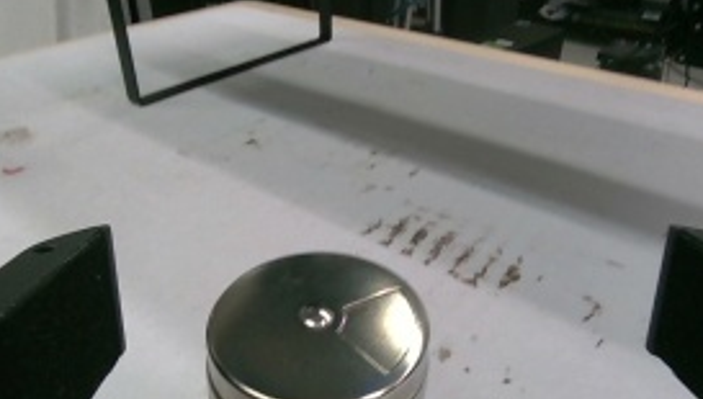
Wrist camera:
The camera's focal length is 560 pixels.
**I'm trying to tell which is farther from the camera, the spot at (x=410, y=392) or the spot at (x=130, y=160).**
the spot at (x=130, y=160)

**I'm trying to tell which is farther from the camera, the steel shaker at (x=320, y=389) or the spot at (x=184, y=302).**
the spot at (x=184, y=302)

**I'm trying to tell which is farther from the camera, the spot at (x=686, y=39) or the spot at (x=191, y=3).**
the spot at (x=686, y=39)

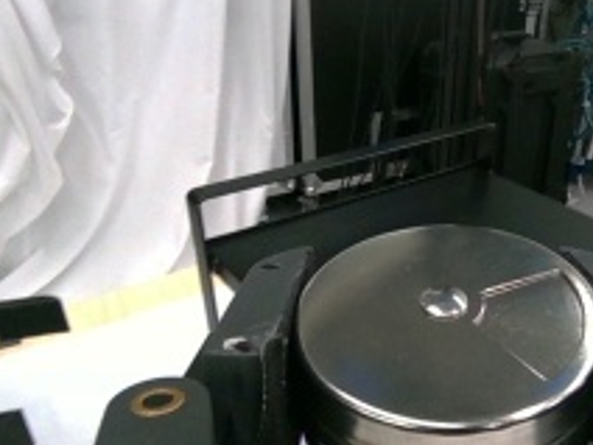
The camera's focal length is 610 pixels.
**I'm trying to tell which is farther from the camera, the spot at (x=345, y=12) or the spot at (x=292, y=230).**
the spot at (x=345, y=12)

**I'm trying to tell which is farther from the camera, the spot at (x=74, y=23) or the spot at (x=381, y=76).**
the spot at (x=381, y=76)

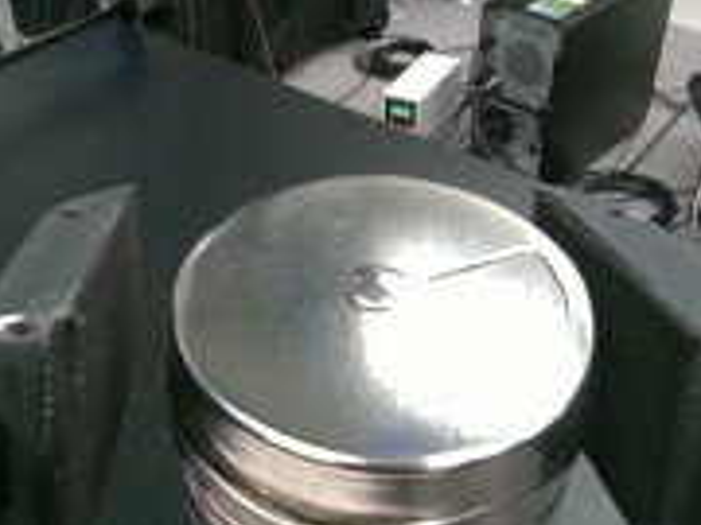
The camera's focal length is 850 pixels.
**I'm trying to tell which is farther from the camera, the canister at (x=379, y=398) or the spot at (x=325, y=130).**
the spot at (x=325, y=130)

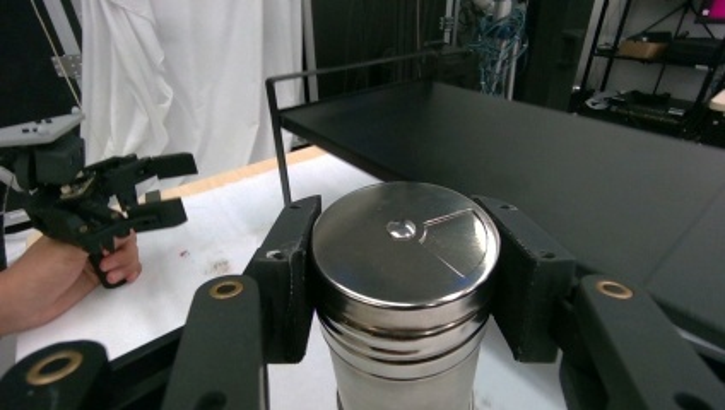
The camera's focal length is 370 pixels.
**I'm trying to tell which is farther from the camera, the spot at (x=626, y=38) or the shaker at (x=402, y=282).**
the spot at (x=626, y=38)

